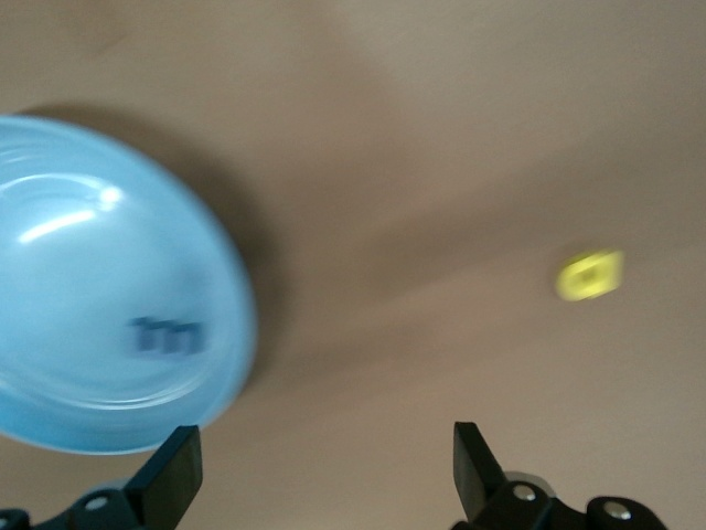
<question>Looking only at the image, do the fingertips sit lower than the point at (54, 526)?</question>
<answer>no</answer>
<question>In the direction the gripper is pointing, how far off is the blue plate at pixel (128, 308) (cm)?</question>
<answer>8.8 cm</answer>
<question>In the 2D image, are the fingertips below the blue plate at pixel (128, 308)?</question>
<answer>yes</answer>
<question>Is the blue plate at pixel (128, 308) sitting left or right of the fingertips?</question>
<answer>left</answer>
